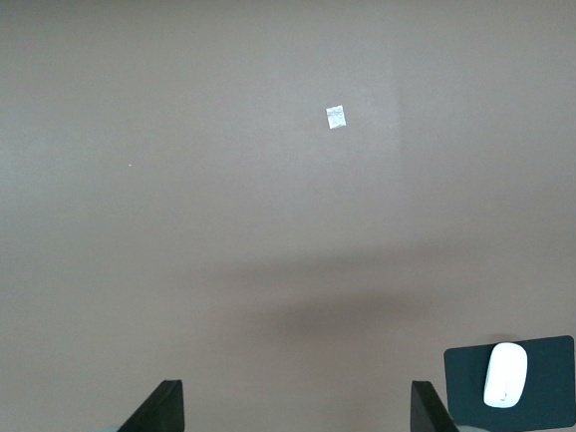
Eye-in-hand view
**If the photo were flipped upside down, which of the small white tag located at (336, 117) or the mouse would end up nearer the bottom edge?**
The small white tag.

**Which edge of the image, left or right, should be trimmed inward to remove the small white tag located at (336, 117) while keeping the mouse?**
Left.

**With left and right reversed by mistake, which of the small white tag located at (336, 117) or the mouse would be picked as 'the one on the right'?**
The small white tag.

